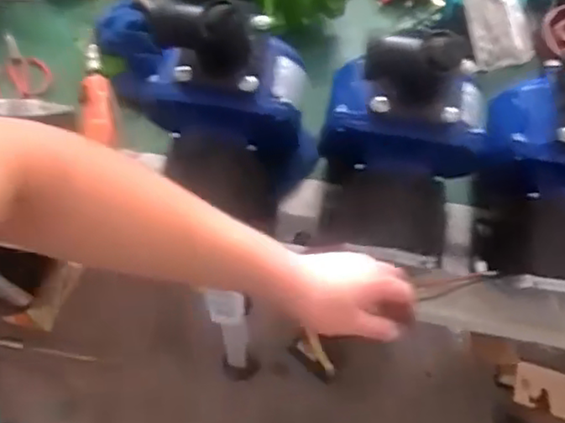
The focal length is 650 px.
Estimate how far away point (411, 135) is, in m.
0.747
